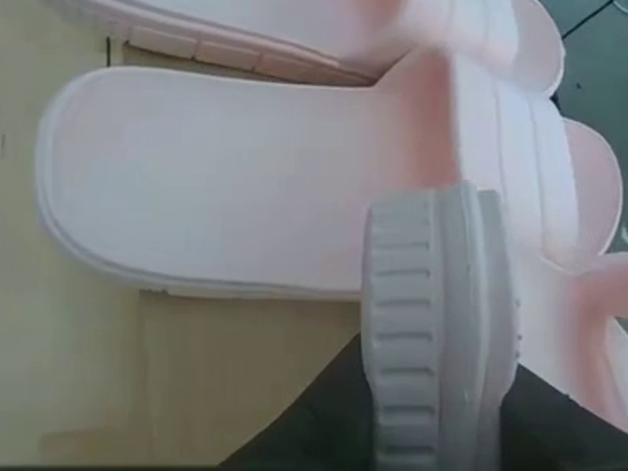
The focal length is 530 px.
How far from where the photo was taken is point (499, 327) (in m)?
0.08

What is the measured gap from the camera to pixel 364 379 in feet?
0.27

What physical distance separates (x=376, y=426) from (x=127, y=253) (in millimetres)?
107

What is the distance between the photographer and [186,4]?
7.46 inches

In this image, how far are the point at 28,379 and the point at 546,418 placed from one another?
305 mm

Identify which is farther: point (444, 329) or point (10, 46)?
point (10, 46)

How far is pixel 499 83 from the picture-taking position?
0.699 ft

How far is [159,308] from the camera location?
335 mm

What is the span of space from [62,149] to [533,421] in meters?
0.15

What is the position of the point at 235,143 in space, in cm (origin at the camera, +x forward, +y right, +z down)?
(19.0, -2.7, -3.2)

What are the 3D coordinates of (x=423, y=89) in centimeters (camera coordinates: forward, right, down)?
(21.1, 4.4, -5.8)

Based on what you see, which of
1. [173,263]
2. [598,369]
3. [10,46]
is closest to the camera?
[173,263]

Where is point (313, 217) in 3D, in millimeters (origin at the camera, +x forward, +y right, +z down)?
(195, 0, -6)

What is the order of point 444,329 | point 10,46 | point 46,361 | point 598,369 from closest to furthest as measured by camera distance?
point 444,329 → point 598,369 → point 46,361 → point 10,46

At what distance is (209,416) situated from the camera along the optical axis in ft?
1.06

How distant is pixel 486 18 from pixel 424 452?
0.668 feet

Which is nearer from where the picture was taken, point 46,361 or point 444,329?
point 444,329

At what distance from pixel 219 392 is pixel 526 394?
0.28 metres

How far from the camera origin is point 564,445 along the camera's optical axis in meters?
0.06

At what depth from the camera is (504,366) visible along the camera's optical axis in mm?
79

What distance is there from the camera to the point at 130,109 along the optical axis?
17.7 cm

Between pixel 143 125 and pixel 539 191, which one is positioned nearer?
pixel 143 125

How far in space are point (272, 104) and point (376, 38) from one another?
0.06 meters
